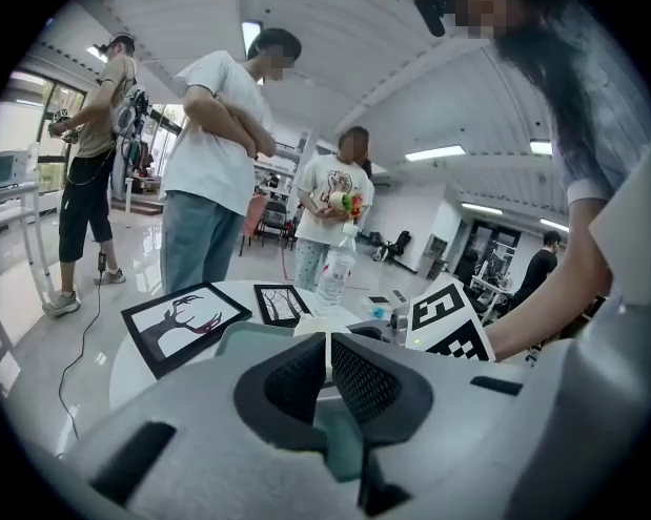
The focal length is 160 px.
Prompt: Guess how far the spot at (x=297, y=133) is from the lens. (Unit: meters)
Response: 3.490

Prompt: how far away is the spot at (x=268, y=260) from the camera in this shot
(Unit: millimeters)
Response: 2323

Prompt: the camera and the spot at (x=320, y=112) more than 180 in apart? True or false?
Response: false

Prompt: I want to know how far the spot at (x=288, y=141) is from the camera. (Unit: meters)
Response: 3.639

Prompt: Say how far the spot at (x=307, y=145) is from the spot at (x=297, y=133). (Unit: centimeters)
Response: 90.5

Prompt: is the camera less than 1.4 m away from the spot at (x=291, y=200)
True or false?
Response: false

